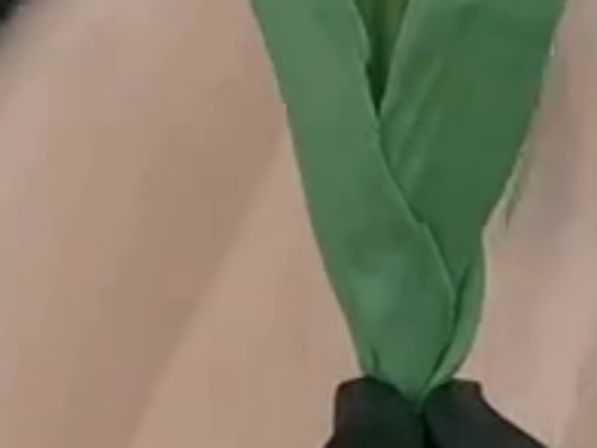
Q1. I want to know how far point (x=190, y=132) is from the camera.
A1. ~17.1 in

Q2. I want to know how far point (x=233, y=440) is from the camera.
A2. ~13.5 in

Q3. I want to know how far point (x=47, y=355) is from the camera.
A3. ~14.6 in

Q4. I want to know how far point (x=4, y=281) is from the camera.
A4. ~15.6 in

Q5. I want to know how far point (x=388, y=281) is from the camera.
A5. ~4.2 in

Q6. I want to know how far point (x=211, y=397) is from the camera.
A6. ~13.9 in

